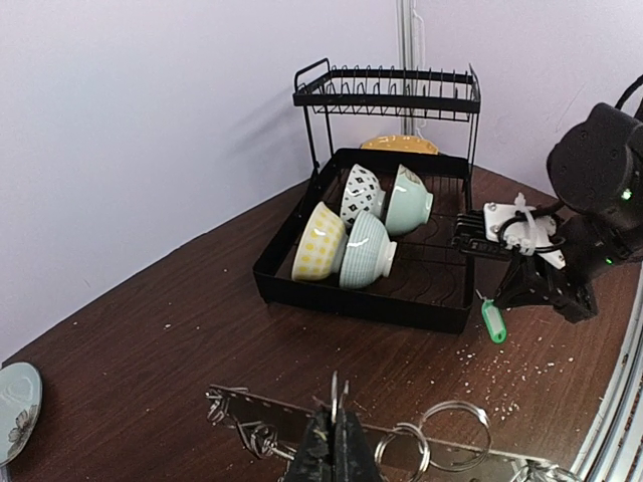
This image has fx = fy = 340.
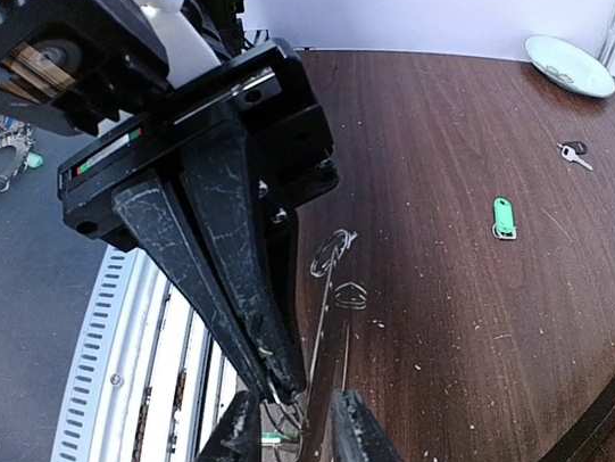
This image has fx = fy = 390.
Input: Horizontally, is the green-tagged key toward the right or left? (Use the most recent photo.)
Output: Right.
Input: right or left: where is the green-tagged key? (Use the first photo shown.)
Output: Right.
